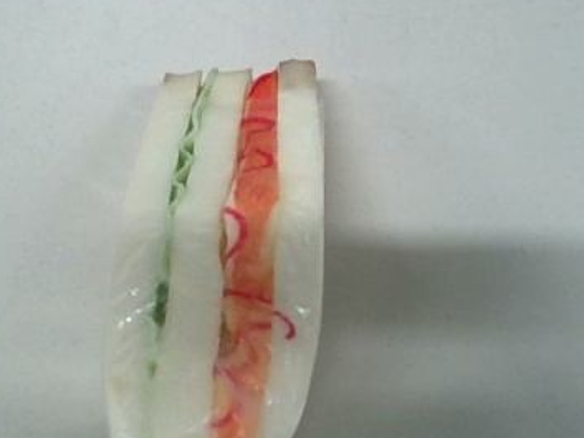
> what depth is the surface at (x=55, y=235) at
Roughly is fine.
22 cm.
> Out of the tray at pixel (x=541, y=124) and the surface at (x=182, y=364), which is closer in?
The surface at (x=182, y=364).
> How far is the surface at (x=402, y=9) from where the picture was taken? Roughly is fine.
21 cm.
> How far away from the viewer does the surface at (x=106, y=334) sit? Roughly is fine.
13 cm.
